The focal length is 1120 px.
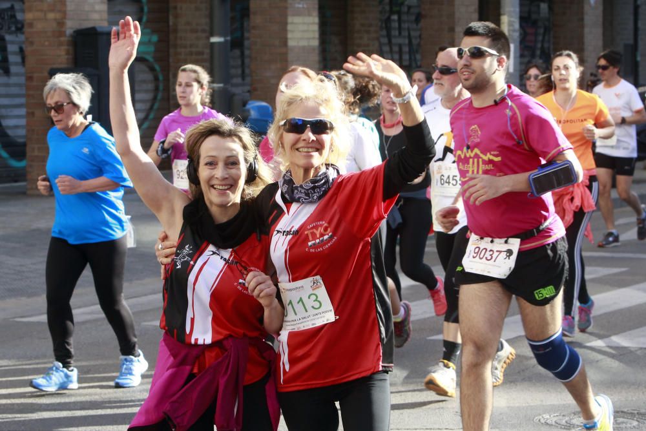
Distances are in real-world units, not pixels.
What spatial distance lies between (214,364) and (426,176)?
4192 millimetres

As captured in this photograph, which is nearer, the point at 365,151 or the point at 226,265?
the point at 226,265

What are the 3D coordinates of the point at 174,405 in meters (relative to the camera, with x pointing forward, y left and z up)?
(3.87, 0.51, -0.66)

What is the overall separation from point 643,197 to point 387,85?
1401 cm

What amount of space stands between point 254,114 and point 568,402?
665cm

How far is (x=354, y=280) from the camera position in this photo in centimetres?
394

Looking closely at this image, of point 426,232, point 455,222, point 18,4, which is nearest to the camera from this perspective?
point 455,222

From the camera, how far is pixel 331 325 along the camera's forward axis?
12.8ft

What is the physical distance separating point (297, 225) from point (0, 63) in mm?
14579

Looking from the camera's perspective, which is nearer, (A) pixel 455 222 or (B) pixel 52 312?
(A) pixel 455 222

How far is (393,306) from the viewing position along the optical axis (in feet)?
24.0

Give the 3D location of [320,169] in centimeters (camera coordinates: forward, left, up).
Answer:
(405, 1, 17)

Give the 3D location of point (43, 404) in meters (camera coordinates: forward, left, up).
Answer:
(6.38, 1.60, -1.08)

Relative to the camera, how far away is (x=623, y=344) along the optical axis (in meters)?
7.79

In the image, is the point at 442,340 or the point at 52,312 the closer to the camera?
the point at 52,312

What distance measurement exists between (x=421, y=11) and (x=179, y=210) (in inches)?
733

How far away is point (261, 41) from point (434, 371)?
1226cm

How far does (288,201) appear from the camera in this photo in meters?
4.02

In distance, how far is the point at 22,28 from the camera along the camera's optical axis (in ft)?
57.7

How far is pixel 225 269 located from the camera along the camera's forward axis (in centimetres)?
395

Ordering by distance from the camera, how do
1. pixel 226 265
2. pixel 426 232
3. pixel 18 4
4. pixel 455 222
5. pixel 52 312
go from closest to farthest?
1. pixel 226 265
2. pixel 455 222
3. pixel 52 312
4. pixel 426 232
5. pixel 18 4

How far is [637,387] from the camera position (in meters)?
6.66

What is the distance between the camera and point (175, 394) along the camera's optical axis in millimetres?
3881
